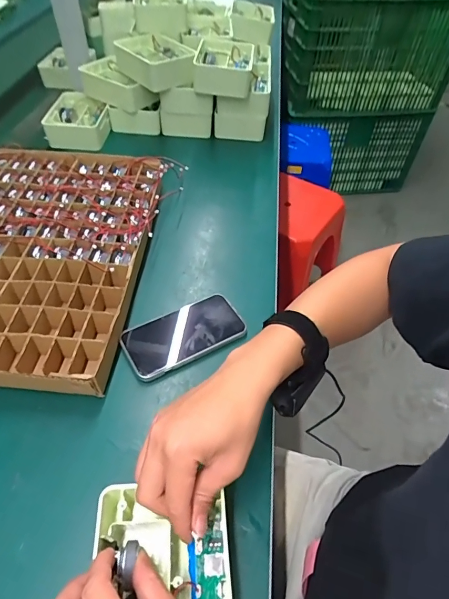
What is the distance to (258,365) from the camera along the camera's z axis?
1.136 feet

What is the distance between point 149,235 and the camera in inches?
20.96

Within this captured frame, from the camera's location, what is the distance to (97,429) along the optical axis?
0.406m

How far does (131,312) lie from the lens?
0.483 m

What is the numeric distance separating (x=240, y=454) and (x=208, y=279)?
0.297m

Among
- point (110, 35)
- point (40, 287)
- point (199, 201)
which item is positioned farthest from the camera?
point (110, 35)

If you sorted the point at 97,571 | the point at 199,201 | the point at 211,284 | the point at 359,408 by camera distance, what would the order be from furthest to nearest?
the point at 359,408
the point at 199,201
the point at 211,284
the point at 97,571

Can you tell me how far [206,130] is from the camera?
2.614ft

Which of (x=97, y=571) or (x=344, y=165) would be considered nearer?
(x=97, y=571)

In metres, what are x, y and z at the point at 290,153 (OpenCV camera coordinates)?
(0.236, -0.521, 1.390)

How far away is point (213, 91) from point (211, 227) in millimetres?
276

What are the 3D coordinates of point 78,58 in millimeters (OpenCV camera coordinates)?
(-285, -468, 751)

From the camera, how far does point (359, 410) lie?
3.994ft

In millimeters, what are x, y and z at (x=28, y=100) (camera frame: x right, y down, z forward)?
(-499, -507, 983)

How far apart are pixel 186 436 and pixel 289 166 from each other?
1.235 m

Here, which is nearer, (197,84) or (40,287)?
(40,287)

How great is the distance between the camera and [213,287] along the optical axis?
1.788 feet

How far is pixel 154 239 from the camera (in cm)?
55.9

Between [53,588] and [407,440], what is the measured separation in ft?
3.579

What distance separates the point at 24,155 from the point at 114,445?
51.4 centimetres

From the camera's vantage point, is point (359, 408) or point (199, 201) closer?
point (199, 201)

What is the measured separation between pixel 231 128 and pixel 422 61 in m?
1.477

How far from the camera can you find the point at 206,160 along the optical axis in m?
0.751
